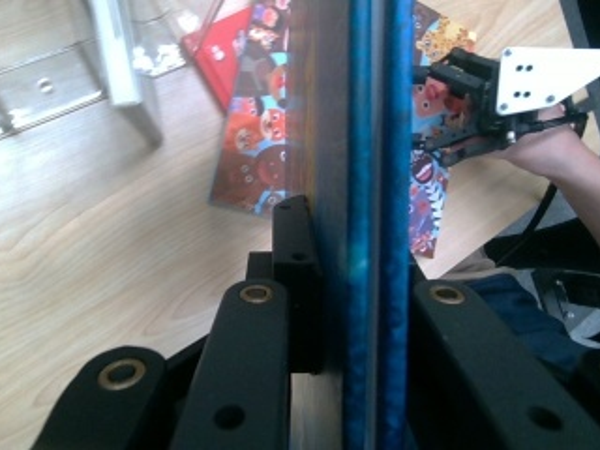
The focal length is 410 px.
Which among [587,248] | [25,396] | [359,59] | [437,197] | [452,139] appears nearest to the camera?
[359,59]

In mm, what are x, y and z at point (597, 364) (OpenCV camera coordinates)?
(44, 21, 61)

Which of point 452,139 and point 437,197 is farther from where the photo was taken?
point 437,197

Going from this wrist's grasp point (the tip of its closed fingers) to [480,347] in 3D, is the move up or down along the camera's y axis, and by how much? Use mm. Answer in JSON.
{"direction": "down", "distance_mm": 17}

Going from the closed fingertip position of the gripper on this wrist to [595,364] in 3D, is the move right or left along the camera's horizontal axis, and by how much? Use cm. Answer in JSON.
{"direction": "right", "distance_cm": 3.8}

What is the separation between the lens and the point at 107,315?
0.34m

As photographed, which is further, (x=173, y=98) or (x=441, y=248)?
(x=441, y=248)

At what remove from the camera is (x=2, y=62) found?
306 mm

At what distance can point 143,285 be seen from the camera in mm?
353

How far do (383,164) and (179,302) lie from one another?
33.7 centimetres

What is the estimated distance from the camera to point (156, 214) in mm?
356

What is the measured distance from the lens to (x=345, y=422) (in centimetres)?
6.6

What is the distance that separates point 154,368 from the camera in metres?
0.06

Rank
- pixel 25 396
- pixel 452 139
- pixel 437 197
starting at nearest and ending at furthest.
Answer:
pixel 25 396 < pixel 452 139 < pixel 437 197

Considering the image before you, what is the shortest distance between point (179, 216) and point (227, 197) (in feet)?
0.16

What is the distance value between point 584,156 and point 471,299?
0.41m

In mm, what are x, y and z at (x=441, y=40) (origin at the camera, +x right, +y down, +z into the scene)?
(157, -205, 456)

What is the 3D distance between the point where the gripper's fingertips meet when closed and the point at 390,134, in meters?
0.05

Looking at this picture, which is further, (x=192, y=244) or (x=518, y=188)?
(x=518, y=188)

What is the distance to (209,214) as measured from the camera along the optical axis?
375mm

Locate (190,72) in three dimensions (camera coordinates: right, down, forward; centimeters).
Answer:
(-10.0, -13.9, 36.5)

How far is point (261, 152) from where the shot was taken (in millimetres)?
372

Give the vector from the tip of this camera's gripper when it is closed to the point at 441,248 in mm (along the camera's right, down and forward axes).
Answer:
(161, 26, 375)

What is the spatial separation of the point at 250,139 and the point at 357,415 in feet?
1.07

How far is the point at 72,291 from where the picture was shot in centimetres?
33.0

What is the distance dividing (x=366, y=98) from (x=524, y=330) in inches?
19.76
